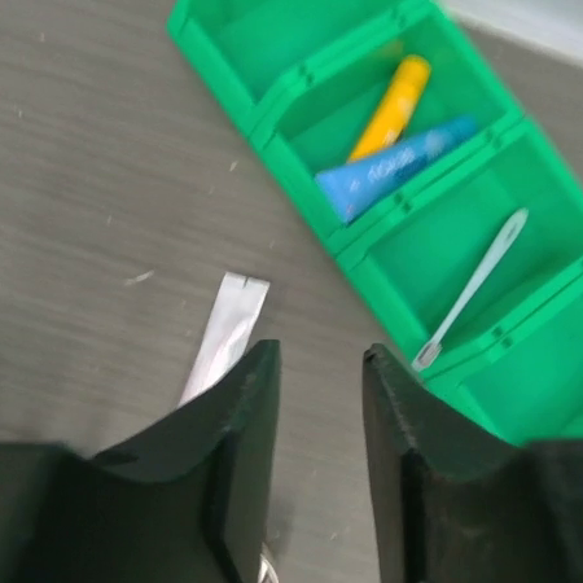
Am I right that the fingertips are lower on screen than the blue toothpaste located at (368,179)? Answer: Yes.
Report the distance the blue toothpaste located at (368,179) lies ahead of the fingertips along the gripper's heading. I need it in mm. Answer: Looks like 267 mm.
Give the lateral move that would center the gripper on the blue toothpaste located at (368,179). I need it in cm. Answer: I'd say 3.6 cm right.
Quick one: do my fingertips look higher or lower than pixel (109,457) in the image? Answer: The fingertips are higher in the image.
